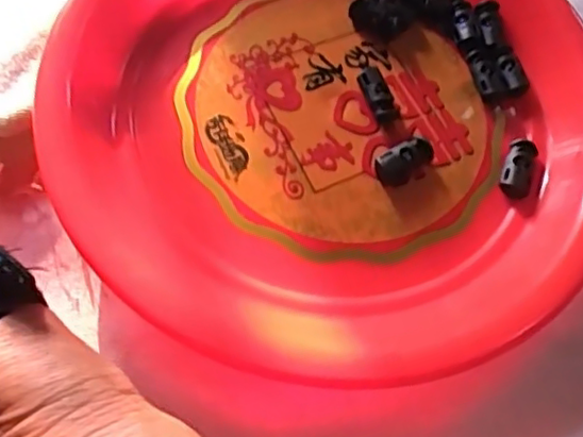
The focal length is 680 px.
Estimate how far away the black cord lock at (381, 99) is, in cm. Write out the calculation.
Opposite edges: (363, 68), (391, 123)
True size ≈ 3.0 cm
Apparent size = sqrt((391 - 363)^2 + (123 - 68)^2) = 62 px
Distance from the camera = focal length * true size / apparent size = 680 * 3.0 / 62 = 32.9 cm
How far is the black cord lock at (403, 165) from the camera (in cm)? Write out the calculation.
Opposite edges: (375, 176), (432, 147)
True size ≈ 2.9 cm
Apparent size = sqrt((432 - 375)^2 + (176 - 147)^2) = 64 px
Distance from the camera = focal length * true size / apparent size = 680 * 2.9 / 64 = 30.8 cm
